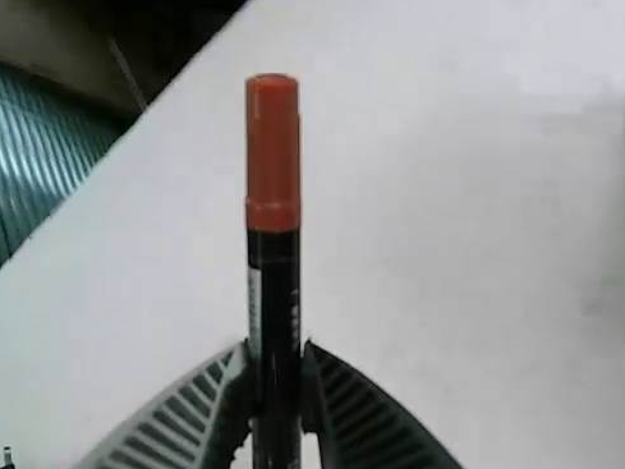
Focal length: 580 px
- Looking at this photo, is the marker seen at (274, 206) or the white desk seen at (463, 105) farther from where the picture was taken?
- The white desk
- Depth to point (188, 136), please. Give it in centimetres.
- Approximately 46.7 cm
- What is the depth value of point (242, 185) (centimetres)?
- Approximately 42.6 cm
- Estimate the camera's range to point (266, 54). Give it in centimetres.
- Approximately 44.0 cm
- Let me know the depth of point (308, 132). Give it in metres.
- Approximately 0.405 m
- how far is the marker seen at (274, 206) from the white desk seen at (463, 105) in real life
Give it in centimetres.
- Approximately 26.8 cm
